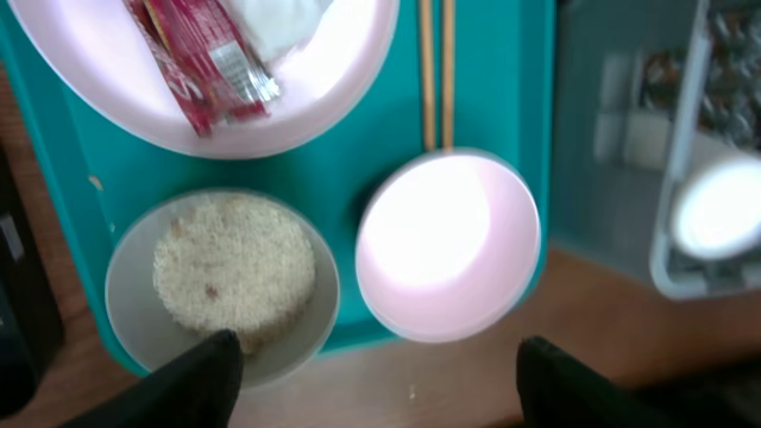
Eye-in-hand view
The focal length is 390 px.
Before I pick it up, is the rice near (x=233, y=256) wider than 7 cm? Return a boolean.
=> true
